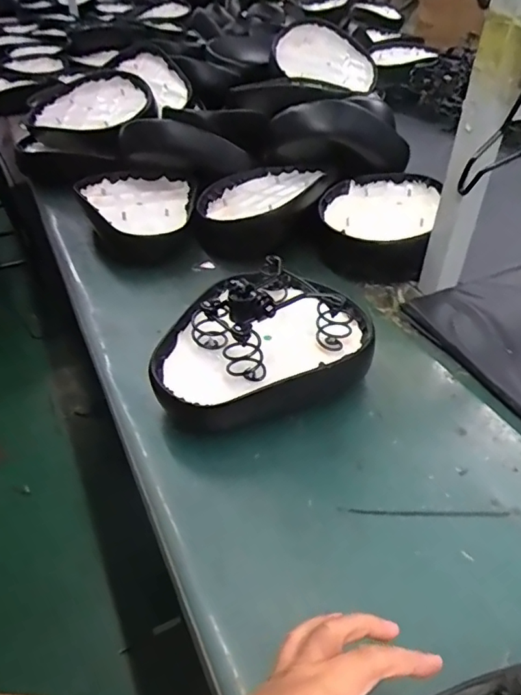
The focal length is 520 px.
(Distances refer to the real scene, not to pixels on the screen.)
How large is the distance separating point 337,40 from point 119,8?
1.115 metres

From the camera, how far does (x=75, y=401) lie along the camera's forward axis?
1592mm

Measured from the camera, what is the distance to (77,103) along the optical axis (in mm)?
1130

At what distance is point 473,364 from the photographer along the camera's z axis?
0.644m

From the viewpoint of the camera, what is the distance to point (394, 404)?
0.629 m

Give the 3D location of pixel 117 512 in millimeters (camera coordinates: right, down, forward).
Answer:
(-387, 444, 1390)

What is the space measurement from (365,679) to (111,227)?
2.428 ft

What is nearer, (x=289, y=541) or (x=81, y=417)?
(x=289, y=541)

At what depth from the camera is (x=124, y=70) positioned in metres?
1.194

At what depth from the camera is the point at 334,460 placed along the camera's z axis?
563 mm

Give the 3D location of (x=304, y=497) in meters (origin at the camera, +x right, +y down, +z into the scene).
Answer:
(0.045, 0.154, 0.528)

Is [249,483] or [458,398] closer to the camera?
[249,483]

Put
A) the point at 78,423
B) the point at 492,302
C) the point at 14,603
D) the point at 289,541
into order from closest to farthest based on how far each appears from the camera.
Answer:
the point at 289,541 → the point at 492,302 → the point at 14,603 → the point at 78,423

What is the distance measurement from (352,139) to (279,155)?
0.470 ft

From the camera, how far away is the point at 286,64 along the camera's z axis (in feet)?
4.064

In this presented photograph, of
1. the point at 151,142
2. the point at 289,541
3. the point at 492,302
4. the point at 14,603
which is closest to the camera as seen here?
the point at 289,541

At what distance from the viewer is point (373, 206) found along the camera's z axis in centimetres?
89.0

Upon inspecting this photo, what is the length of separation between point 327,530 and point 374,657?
18.1 centimetres

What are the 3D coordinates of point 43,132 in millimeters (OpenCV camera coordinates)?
(-498, -492, 1181)

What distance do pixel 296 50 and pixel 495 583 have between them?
48.06 inches

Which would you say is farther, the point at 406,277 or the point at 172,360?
the point at 406,277

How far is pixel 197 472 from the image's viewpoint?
54.7 centimetres

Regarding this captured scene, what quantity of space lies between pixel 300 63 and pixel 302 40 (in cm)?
5.1
